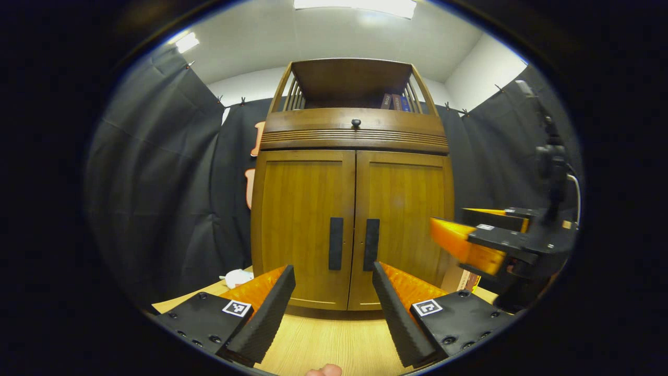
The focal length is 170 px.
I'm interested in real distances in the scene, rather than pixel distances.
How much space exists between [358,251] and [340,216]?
4.57 inches

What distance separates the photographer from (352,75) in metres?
0.694

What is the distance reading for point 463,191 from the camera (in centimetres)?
95.5

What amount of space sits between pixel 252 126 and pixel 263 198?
0.966 m

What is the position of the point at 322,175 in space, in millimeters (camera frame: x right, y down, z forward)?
(-29, -47, 431)

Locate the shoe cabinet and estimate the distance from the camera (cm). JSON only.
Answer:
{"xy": [355, 209], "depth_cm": 41.9}

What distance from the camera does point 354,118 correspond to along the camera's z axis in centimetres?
45.2

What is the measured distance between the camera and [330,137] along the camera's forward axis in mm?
446

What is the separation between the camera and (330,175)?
1.408 feet

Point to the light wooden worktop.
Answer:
(334, 344)

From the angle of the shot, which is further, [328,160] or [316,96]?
[316,96]

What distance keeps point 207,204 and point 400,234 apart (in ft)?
3.811

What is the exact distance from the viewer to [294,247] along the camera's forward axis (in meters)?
0.417

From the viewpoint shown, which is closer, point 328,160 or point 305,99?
point 328,160

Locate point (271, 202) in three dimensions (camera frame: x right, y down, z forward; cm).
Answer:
(-17.0, 3.7, 43.3)

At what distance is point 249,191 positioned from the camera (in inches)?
39.68

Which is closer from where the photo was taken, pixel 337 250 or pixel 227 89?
pixel 337 250

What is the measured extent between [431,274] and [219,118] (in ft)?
5.610

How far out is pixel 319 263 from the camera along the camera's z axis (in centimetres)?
40.8

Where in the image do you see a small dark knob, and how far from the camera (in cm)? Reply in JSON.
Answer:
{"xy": [356, 123], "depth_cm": 43.2}
